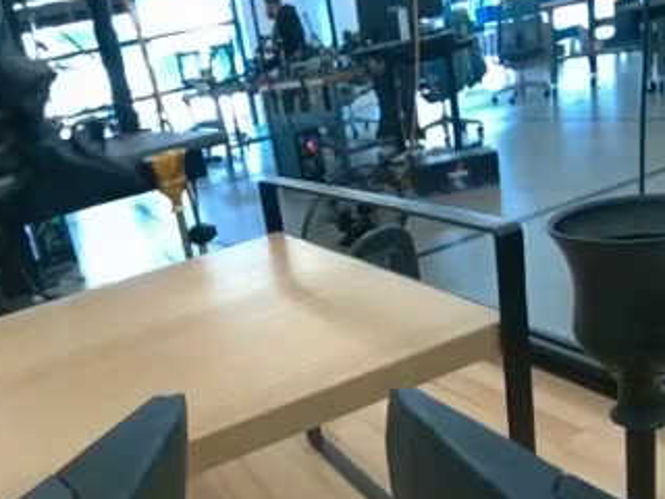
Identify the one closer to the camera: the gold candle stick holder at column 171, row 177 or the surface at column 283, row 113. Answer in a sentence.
Of the gold candle stick holder at column 171, row 177 and the surface at column 283, row 113, the camera is closer to the gold candle stick holder at column 171, row 177.

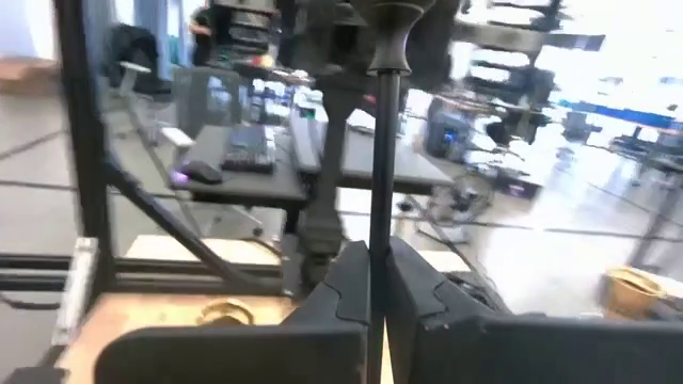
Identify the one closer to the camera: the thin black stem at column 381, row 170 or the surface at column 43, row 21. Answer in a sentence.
Of the thin black stem at column 381, row 170 and the surface at column 43, row 21, the camera is closer to the thin black stem at column 381, row 170.

